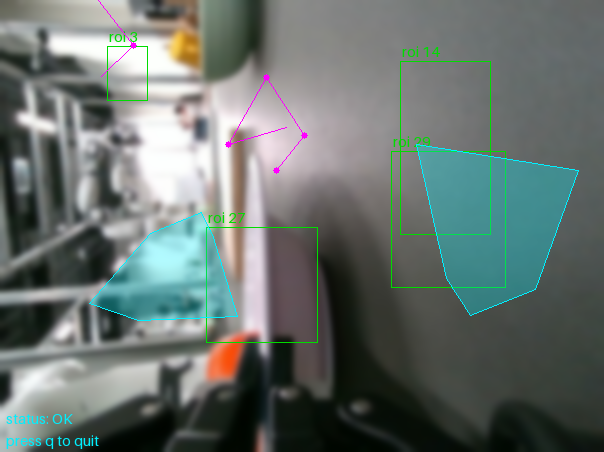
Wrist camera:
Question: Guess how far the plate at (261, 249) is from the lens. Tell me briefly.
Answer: Somewhere near 6.9 in.

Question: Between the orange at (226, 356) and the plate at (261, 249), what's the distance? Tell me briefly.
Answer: Around 2.5 in.

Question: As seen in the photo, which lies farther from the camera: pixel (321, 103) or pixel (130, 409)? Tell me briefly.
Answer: The farther one is pixel (321, 103).

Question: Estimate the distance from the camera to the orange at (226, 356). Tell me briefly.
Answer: Roughly 8.0 in from the viewpoint.

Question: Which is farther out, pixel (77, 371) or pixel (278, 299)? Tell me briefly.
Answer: Pixel (77, 371), by depth.

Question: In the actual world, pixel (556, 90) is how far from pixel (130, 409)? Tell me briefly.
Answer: It's about 4.7 in.

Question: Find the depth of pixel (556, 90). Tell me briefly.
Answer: The depth is 3.0 in.

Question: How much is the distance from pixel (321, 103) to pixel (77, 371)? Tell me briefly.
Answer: I get 29.9 in.

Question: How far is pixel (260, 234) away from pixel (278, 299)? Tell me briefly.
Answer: Around 1.2 in, point to point.

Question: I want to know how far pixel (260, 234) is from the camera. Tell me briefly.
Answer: 7.0 in from the camera.

